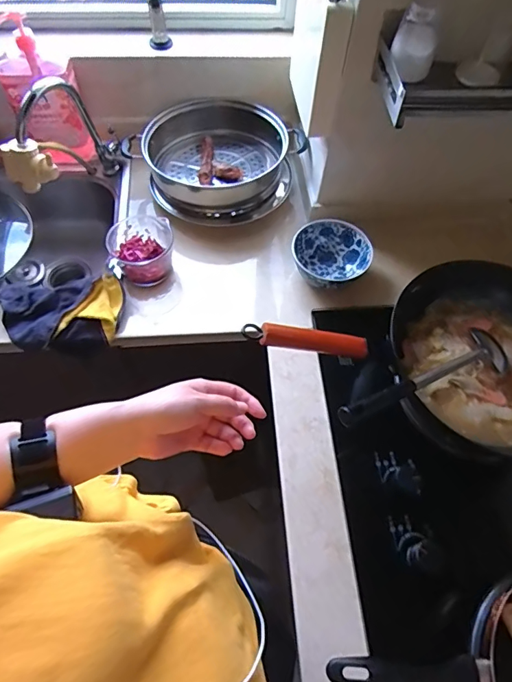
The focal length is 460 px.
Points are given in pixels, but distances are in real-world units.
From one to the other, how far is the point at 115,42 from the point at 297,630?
113.7 centimetres

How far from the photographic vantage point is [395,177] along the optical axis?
873 mm

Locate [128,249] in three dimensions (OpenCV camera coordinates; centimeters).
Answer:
(-23.5, -16.9, 83.3)

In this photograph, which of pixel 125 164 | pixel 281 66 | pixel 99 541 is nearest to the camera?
pixel 99 541

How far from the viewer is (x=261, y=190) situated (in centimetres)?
91.5

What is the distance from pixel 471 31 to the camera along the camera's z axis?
60.8 centimetres

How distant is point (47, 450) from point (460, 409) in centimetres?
55.2

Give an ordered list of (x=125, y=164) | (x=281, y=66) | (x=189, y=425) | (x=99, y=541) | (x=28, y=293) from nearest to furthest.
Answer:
(x=99, y=541)
(x=189, y=425)
(x=28, y=293)
(x=281, y=66)
(x=125, y=164)

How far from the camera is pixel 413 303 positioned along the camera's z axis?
2.361 feet

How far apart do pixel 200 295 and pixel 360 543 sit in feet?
2.174

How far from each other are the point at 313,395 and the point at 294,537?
8.63 inches

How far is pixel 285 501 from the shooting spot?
67.8 centimetres

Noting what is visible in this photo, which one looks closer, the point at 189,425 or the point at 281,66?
the point at 189,425

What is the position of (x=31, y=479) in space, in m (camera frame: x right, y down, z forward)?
(-0.190, 0.118, 0.389)

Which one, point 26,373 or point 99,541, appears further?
point 26,373

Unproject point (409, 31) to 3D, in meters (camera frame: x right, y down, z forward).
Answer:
(0.198, -0.400, 0.582)

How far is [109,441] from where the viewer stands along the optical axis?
0.415 m

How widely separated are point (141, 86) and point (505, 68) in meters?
0.680

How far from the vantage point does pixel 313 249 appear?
2.887ft

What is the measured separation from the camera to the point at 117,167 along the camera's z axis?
100.1cm

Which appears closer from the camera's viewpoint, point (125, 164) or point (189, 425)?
point (189, 425)

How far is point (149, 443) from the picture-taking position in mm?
433

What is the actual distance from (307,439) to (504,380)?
0.312 m
